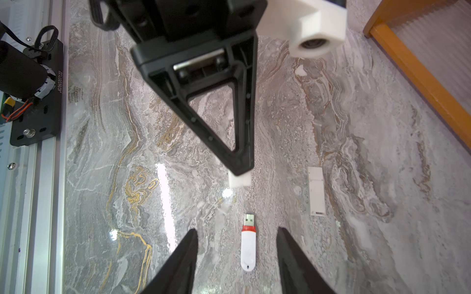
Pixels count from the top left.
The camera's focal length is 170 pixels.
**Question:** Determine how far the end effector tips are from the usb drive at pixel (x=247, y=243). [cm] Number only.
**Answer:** 11.4

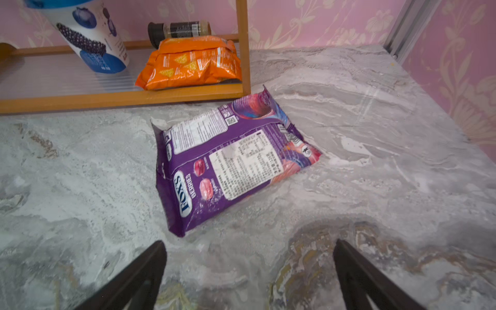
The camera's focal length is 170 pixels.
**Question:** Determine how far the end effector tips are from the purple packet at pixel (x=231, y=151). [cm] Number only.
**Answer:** 9.1

